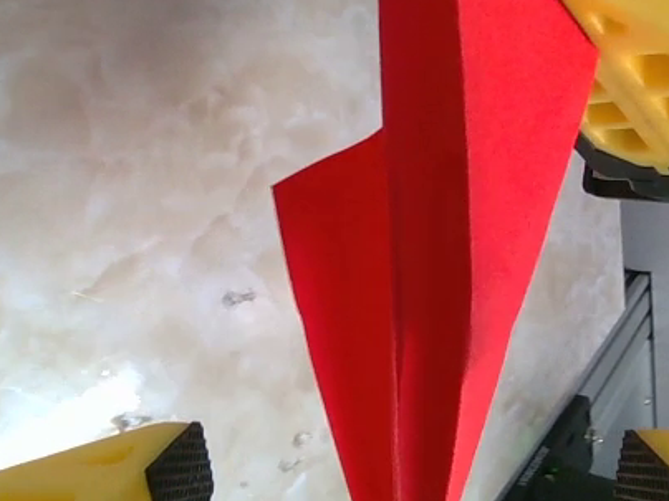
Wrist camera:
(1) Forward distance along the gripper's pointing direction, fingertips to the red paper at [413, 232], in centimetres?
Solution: 2.5 centimetres
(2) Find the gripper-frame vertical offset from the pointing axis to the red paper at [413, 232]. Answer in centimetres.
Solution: up by 2.4 centimetres
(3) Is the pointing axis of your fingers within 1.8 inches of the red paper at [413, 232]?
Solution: yep
